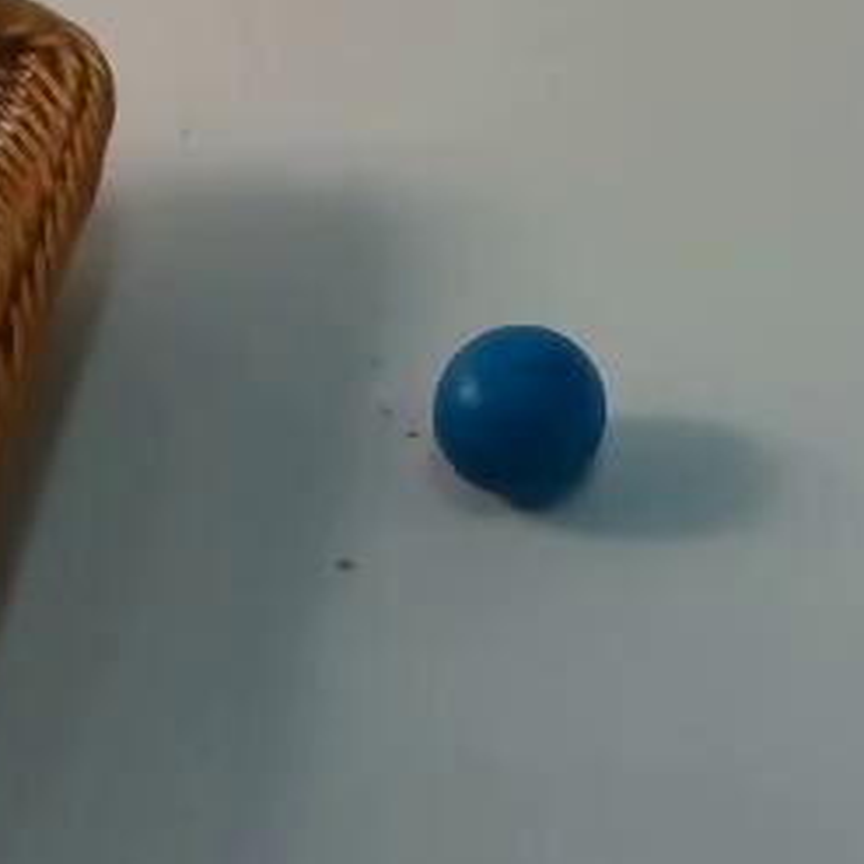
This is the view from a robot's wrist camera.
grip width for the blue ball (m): 0.041
